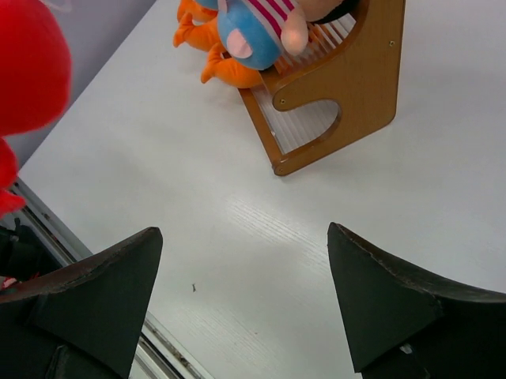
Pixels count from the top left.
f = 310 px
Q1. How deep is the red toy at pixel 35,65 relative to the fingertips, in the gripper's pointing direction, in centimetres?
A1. 9.0 centimetres

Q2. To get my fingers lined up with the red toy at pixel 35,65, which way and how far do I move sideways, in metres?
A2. 0.120 metres to the left

